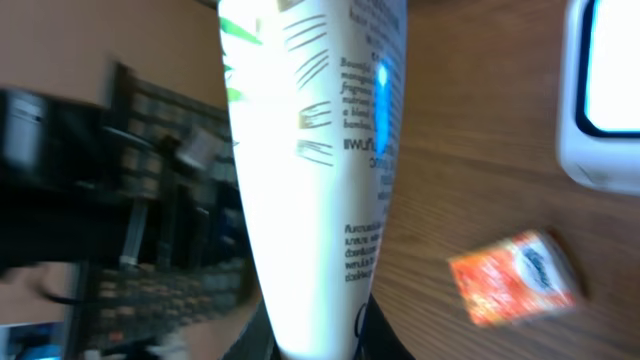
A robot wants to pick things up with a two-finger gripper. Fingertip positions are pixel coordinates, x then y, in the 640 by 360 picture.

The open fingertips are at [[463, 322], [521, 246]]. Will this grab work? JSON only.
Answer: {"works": false, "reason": "finger_hits_object"}

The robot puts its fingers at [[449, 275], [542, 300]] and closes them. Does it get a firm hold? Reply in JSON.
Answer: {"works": false, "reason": "finger_hits_object"}

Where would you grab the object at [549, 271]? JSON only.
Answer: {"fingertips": [[496, 235], [536, 329]]}

